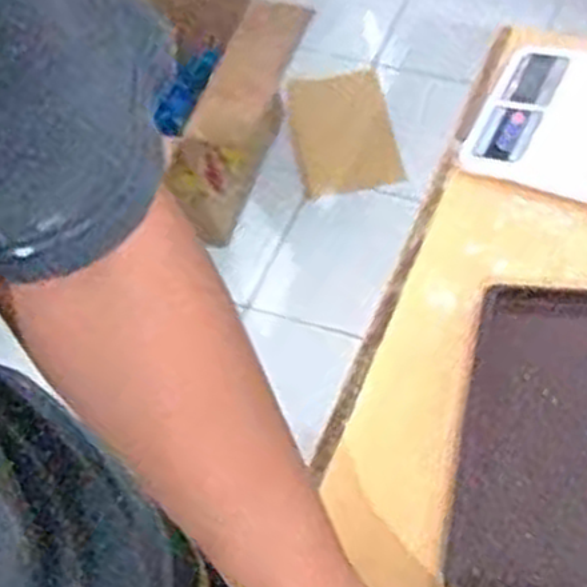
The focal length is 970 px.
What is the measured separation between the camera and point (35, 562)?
1.412ft

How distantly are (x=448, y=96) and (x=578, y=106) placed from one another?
3.827 ft

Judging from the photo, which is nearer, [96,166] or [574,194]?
[96,166]

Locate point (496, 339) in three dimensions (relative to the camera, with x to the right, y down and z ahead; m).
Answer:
(0.149, 0.033, 0.706)

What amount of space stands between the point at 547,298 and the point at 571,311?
2.1cm

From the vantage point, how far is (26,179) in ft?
1.243

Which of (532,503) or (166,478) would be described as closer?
(166,478)

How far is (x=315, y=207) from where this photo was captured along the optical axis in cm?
177.8

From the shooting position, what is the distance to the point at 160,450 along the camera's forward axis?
1.485 feet

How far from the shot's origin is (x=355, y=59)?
2.014m

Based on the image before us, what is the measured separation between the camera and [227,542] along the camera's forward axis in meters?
0.460

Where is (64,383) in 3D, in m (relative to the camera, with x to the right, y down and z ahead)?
(-0.101, 0.042, 0.454)

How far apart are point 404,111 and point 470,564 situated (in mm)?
1440

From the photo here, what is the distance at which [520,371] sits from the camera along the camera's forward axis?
27.04 inches

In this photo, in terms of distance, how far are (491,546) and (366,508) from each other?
3.46 inches

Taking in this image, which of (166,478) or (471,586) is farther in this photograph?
(471,586)

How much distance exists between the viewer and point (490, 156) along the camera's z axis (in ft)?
2.571

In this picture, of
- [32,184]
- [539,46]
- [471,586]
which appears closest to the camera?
[32,184]

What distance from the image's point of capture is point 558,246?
733 mm

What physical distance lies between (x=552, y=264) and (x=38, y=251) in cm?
44.1

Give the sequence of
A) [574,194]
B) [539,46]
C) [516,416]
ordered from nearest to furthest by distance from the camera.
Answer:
1. [516,416]
2. [574,194]
3. [539,46]

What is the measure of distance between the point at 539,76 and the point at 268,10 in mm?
939

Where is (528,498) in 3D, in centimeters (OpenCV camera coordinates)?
(15.9, 13.7, 63.4)
